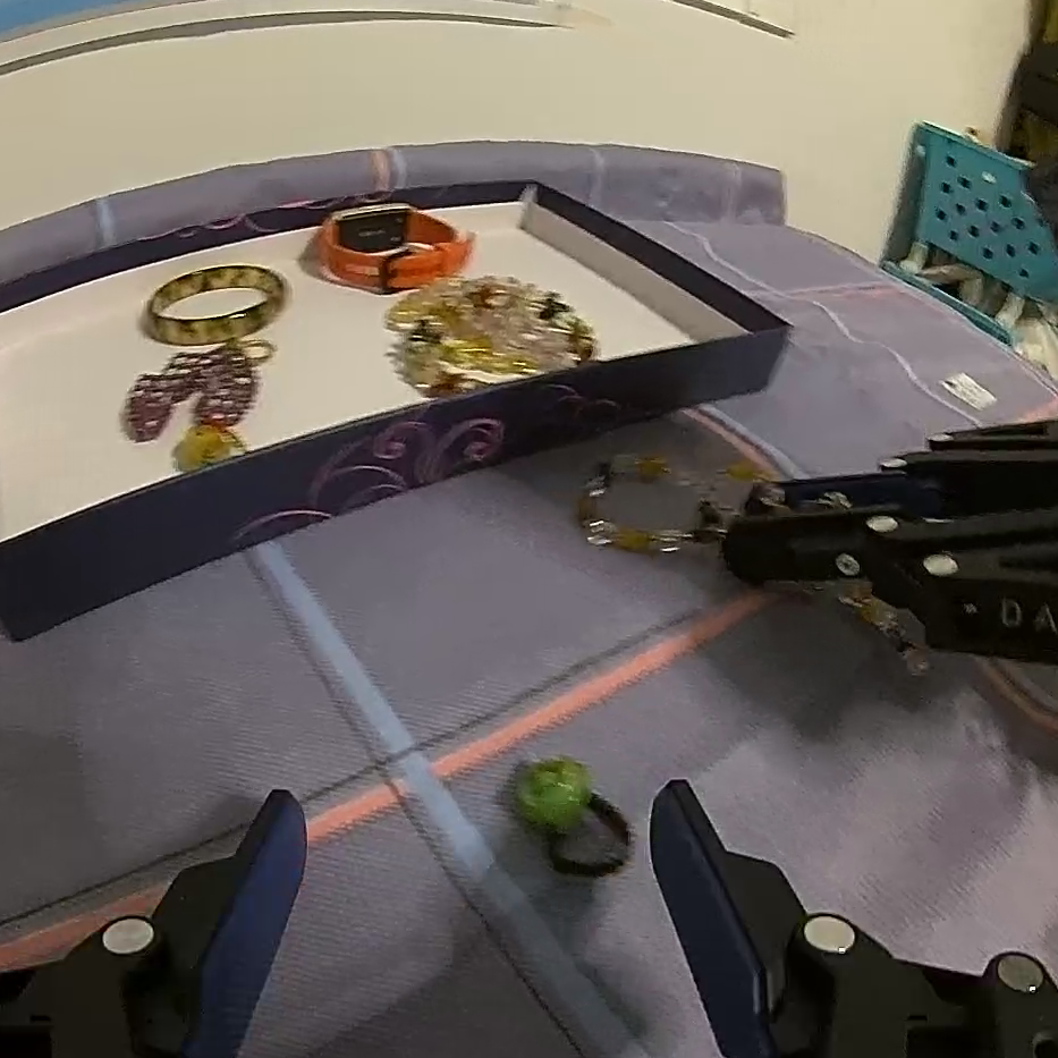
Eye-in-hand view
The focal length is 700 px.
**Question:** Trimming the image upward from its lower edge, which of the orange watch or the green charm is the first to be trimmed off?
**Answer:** the green charm

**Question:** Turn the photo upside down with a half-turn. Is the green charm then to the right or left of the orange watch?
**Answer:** left

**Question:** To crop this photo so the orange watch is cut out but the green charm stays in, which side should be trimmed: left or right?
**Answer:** left

